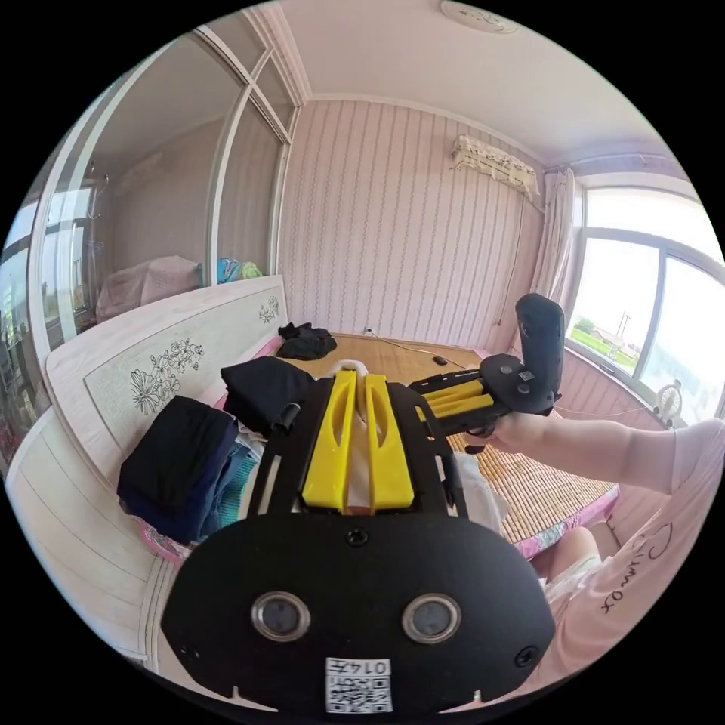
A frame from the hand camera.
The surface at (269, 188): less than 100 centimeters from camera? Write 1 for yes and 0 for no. 0
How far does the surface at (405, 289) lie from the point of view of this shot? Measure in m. roughly 2.072 meters
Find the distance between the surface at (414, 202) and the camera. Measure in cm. roughly 168.1 centimeters
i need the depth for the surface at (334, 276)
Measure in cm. roughly 200.2 centimeters
